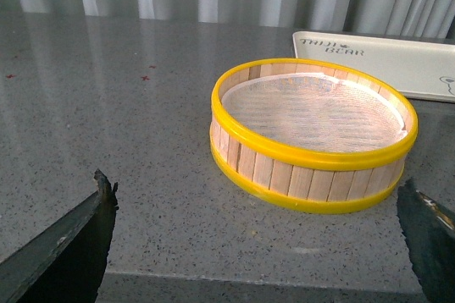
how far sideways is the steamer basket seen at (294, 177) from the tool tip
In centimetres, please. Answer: 5.3 cm right
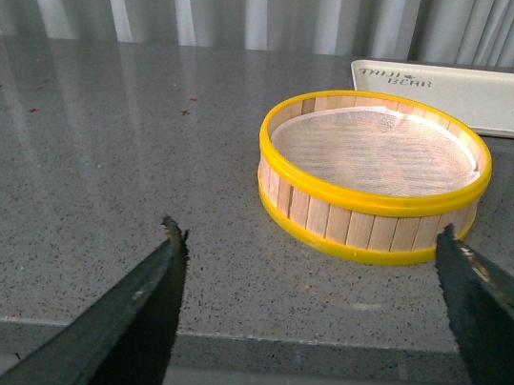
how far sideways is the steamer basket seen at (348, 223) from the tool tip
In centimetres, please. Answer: 5.0 cm right
